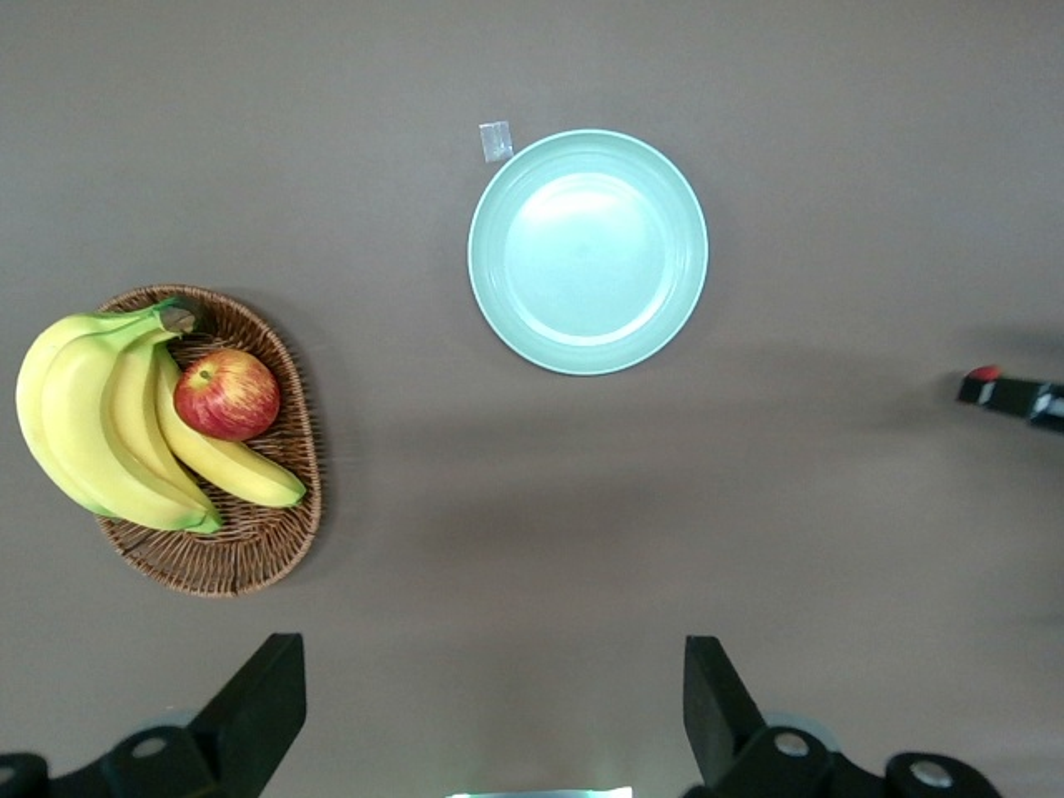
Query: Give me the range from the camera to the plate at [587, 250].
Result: about 54.7 cm
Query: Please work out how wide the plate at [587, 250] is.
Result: about 19.9 cm
